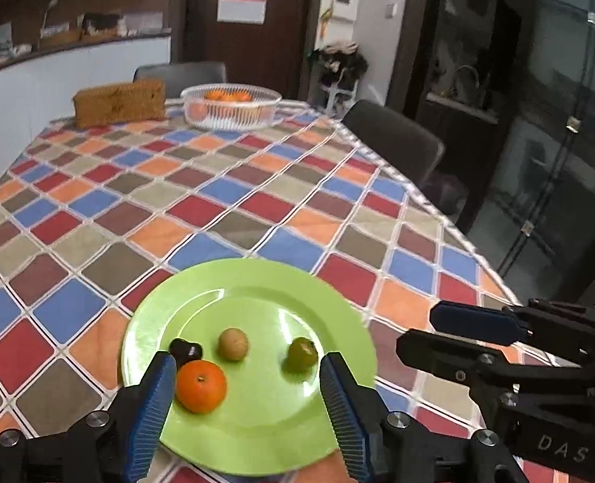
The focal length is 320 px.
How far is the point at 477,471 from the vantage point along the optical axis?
0.187 feet

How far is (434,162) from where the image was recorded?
629 mm

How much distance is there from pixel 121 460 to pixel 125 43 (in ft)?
6.358

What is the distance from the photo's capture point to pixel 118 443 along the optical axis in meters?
0.062

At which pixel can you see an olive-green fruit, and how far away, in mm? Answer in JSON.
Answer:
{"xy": [300, 354], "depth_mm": 252}

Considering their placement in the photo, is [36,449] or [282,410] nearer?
[36,449]

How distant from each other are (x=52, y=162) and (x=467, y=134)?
2.573 m

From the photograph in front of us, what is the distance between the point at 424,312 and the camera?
14.12 inches

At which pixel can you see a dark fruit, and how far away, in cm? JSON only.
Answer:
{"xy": [185, 349], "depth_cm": 23.3}

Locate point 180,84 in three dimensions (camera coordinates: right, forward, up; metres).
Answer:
(-0.409, 1.034, 0.599)

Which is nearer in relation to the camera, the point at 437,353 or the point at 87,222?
the point at 437,353

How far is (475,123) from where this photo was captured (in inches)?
83.58

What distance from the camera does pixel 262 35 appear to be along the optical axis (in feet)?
6.481

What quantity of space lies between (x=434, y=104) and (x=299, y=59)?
3.337 ft

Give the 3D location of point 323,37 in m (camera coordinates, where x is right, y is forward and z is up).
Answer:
(0.244, 1.955, 1.469)

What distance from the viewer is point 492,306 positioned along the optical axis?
0.396 m

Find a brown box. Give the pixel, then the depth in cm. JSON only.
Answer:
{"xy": [118, 101], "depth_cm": 68.9}

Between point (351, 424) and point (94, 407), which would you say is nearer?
point (351, 424)

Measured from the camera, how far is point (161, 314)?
267mm

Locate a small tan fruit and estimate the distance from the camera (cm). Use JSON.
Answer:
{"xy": [232, 343], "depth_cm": 24.9}

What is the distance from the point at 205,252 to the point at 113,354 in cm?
16.6

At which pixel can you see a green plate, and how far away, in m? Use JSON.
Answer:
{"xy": [251, 443], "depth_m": 0.195}
